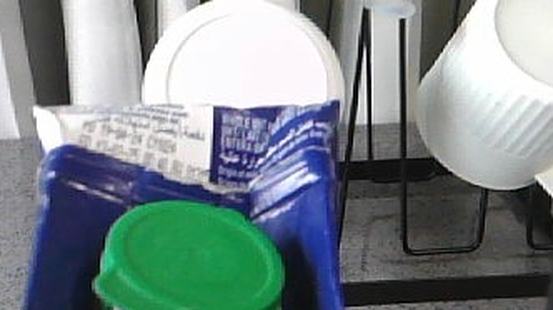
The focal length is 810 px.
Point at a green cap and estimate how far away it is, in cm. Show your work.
Location: (189, 265)
Opposite edges: (103, 253), (281, 288)
Apparent size = √((281 − 103)² + (288 − 253)²) = 181 px
Real size ≈ 2.9 cm
Distance from the camera = focal length × real size ÷ apparent size = 810 × 2.9 ÷ 181 = 13.0 cm
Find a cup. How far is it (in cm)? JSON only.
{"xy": [540, 64], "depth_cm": 35.4}
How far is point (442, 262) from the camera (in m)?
0.447
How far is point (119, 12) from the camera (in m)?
0.549
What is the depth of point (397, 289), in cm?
41.4
